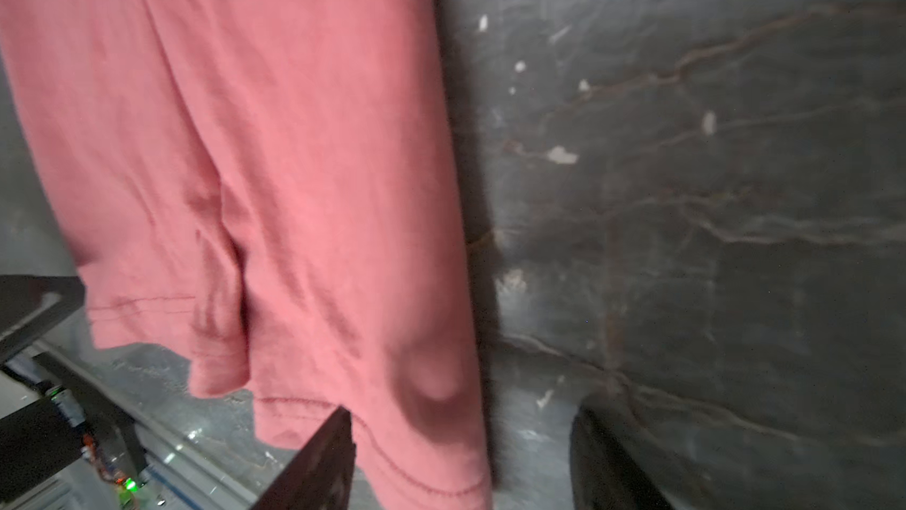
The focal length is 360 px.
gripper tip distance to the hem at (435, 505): 34 millimeters.
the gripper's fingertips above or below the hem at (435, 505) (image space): Above.
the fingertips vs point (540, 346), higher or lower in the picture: Lower.
